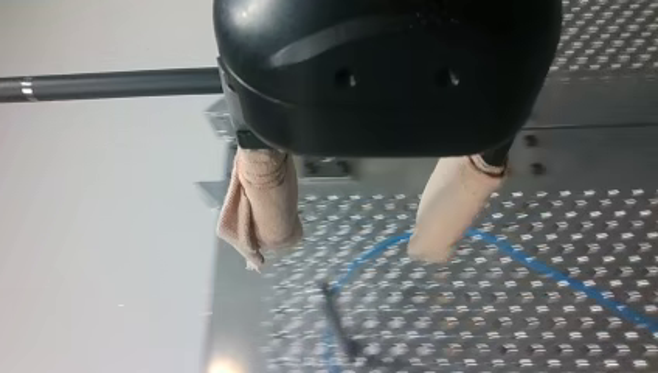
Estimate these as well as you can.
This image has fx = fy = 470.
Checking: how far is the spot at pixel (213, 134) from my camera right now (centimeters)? about 50.7 centimeters
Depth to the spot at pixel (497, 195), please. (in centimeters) about 41.1 centimeters
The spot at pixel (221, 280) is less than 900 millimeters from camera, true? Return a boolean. true
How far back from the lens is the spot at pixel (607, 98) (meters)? about 0.445 meters
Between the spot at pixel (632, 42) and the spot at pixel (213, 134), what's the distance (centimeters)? about 44.0 centimeters
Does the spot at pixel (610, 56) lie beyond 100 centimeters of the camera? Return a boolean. false
